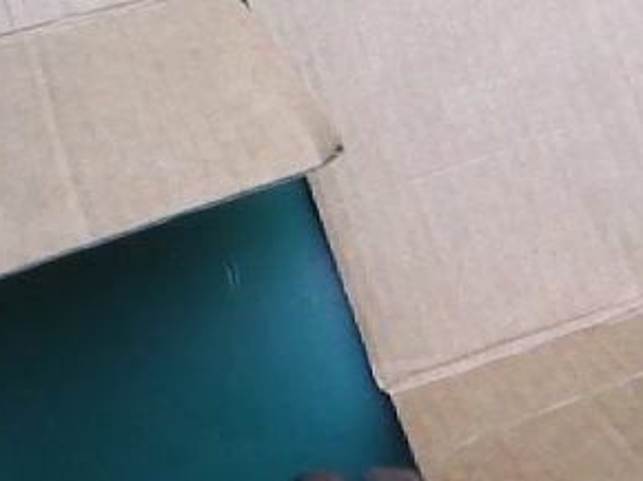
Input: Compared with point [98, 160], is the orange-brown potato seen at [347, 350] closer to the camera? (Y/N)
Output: no orange-brown potato in this image
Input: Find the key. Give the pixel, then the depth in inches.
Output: no key in this image
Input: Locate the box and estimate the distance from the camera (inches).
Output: [628, 165], 9.8 inches
